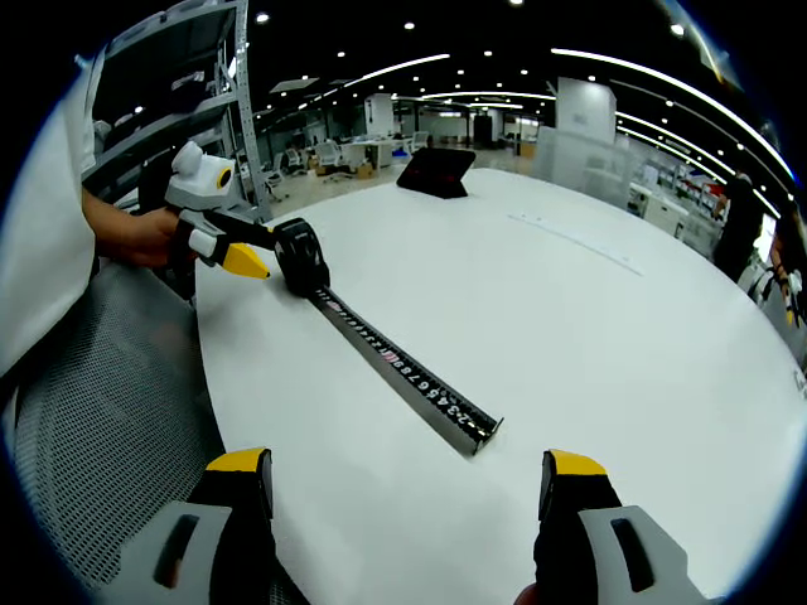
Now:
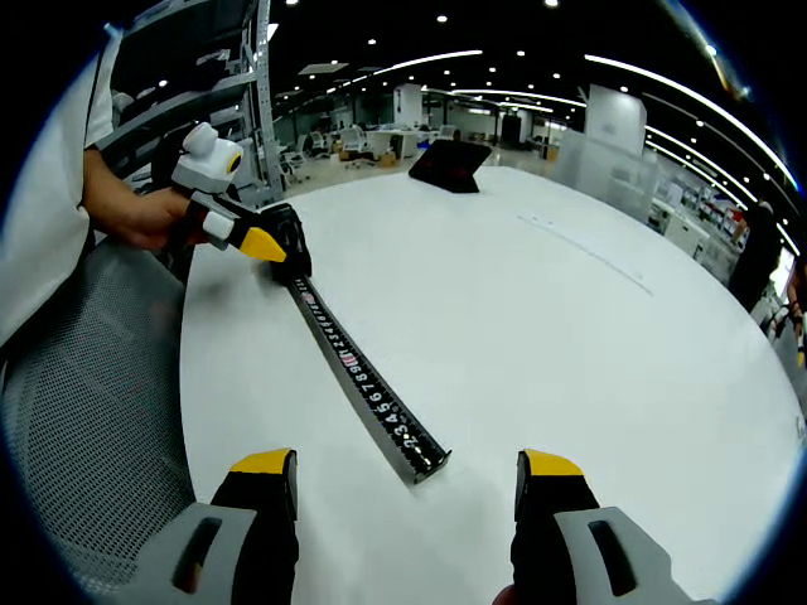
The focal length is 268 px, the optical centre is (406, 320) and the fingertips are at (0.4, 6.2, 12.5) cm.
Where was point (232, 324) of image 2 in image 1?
[252, 339]
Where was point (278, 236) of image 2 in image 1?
[296, 249]
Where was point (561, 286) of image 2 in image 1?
[561, 277]
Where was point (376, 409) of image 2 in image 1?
[427, 396]
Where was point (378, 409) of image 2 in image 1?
[429, 395]
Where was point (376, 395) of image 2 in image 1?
[423, 383]
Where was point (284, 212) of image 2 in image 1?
[299, 226]
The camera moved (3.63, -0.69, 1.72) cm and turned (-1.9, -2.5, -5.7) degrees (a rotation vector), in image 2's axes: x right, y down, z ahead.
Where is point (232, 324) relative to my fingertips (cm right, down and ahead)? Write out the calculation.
Match in image 1: (252, 339)
Lens distortion: too large to triangulate
Depth ≈ 23.4 cm
Right of the camera ≈ -17.9 cm
Down from the camera ≈ 0.4 cm
From the fingertips = (right, down, depth) − fingertips = (-17.9, 0.4, 23.4) − (0.4, 6.2, 12.5) = (-18.3, -5.8, 10.9) cm
Between the fingers? no
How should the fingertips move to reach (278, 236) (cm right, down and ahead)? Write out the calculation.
Match in image 1: (296, 249)
Lens distortion: too large to triangulate
Depth ≈ 26.0 cm
Right of the camera ≈ -14.1 cm
Down from the camera ≈ -9.3 cm
From the fingertips = (right, down, depth) − fingertips = (-14.1, -9.3, 26.0) − (0.4, 6.2, 12.5) = (-14.5, -15.5, 13.5) cm
Between the fingers? no
